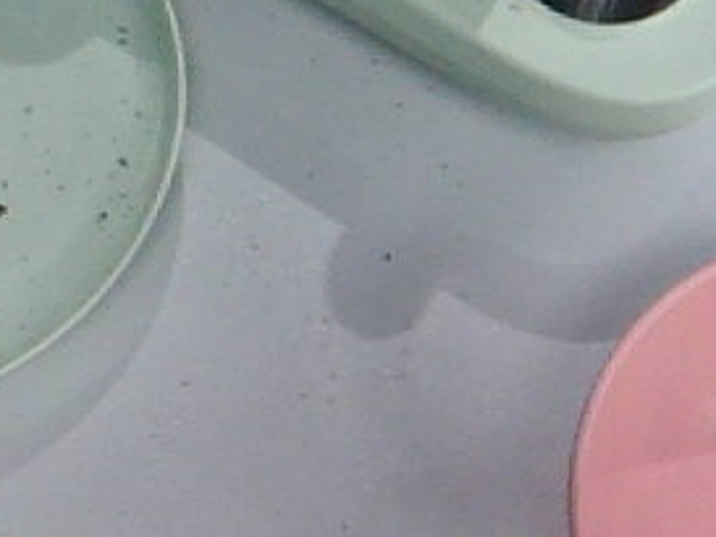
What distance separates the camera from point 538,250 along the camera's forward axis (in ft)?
1.20

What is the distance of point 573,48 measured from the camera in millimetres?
321

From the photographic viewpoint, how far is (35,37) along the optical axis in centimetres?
38.3

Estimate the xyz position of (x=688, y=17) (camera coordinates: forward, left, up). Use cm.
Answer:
(32.4, -8.2, 6.2)

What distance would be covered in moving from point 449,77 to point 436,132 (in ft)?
0.10

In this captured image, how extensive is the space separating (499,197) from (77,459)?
0.14 meters

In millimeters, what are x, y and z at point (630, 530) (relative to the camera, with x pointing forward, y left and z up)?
(320, -68, -66)

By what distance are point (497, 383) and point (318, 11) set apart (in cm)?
12.5

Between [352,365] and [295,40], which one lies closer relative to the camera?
[352,365]

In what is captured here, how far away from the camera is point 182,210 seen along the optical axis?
369 millimetres

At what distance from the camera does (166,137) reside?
0.36m

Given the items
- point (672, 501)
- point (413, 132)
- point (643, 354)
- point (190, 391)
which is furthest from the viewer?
point (413, 132)

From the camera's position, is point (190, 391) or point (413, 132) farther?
point (413, 132)

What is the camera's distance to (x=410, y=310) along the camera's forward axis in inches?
14.15

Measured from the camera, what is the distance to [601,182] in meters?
0.37

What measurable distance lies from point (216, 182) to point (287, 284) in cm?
3.7

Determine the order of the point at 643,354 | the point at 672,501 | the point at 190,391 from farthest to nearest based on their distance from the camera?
the point at 190,391
the point at 672,501
the point at 643,354

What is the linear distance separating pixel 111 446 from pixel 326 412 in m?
0.06

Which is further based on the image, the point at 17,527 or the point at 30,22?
the point at 30,22

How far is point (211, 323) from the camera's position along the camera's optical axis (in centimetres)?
35.7

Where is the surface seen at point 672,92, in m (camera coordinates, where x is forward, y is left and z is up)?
(0.318, -0.077, 0.043)

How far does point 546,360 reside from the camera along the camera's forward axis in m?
0.35

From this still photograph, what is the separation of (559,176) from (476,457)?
0.09m
